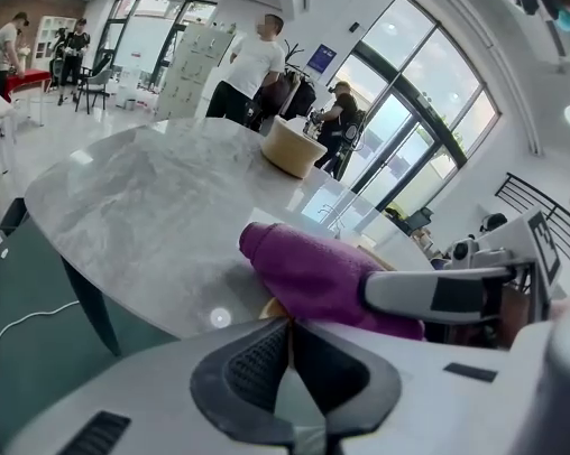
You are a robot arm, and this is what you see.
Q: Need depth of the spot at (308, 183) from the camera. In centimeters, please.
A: 42.6 centimetres
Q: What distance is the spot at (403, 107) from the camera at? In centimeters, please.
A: 250.5 centimetres
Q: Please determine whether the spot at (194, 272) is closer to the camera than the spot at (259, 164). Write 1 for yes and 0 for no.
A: 1
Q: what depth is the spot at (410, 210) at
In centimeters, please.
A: 354.0 centimetres
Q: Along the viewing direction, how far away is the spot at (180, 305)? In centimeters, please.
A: 9.5 centimetres
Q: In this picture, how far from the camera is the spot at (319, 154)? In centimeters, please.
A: 37.1 centimetres
